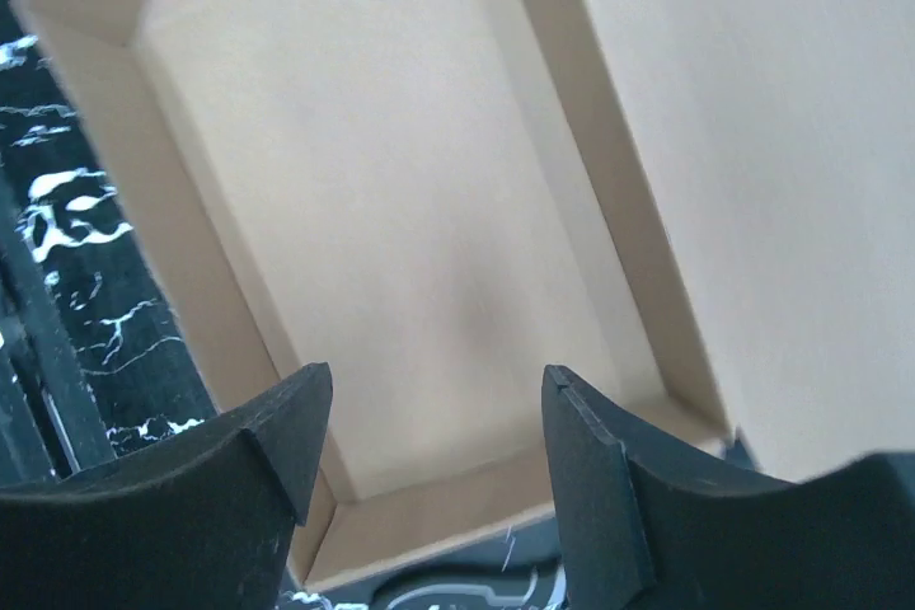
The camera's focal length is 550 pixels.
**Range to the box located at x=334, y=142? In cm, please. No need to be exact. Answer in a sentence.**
From the viewpoint of this photo, the box located at x=334, y=142 is 27 centimeters away.

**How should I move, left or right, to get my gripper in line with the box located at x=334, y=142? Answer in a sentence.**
To center on the box located at x=334, y=142, the arm must translate left.

